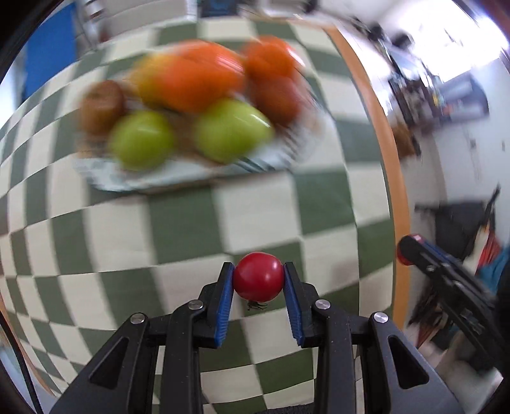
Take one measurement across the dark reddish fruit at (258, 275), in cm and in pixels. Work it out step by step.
Physical size ≈ 3.1 cm
Opposite edges: (256, 302), (261, 252)
Apparent size = √((261 − 256)² + (302 − 252)²) = 50 px
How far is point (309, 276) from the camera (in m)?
0.22
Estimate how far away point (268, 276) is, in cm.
10.7
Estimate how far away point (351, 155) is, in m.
0.24
